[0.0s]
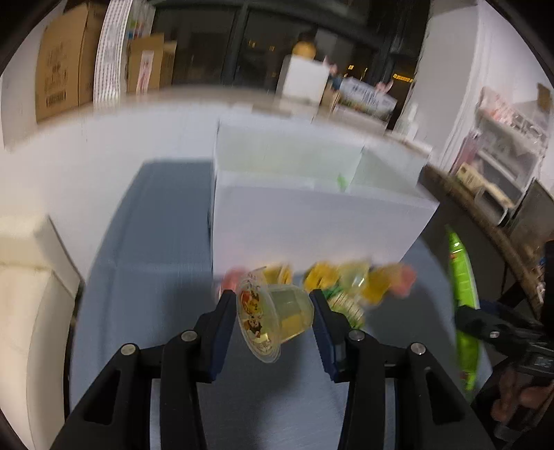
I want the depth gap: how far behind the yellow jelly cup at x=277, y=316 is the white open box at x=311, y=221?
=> 0.102 meters
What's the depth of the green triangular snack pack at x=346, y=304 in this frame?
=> 0.199 meters
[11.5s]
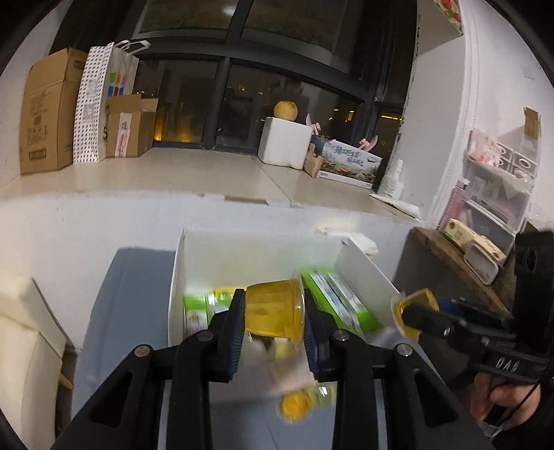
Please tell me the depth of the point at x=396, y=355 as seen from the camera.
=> 0.063 meters
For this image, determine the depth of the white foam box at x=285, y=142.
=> 0.728 meters
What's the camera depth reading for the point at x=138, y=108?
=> 0.469 meters
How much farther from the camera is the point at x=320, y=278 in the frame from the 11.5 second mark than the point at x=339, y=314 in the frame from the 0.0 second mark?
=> 0.253 meters
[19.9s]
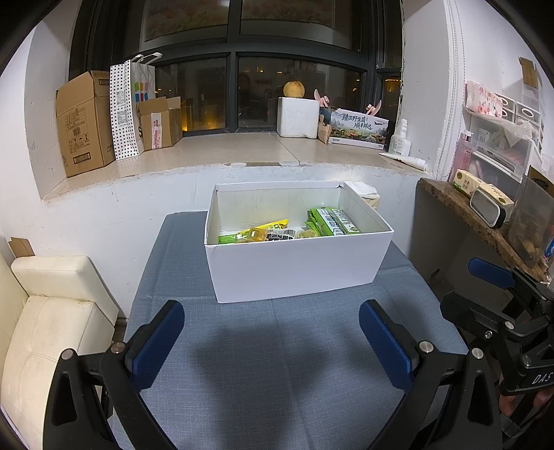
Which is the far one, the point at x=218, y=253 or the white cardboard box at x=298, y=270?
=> the white cardboard box at x=298, y=270
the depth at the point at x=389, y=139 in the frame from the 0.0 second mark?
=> 0.538 meters
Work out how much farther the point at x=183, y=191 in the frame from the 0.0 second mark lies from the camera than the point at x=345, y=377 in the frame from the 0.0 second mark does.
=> 0.261 meters
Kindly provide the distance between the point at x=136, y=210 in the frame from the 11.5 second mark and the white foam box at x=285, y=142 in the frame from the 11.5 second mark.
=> 0.575 meters
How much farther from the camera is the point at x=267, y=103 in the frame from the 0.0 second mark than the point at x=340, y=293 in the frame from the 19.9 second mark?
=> 0.096 meters
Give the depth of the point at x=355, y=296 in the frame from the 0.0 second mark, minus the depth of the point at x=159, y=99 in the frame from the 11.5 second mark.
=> -0.415 meters
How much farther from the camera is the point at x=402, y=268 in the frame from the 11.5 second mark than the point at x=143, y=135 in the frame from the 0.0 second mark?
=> 0.386 meters
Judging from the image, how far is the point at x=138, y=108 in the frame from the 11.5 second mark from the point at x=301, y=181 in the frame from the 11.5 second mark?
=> 0.575 meters
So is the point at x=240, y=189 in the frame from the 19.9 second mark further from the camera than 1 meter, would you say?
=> no
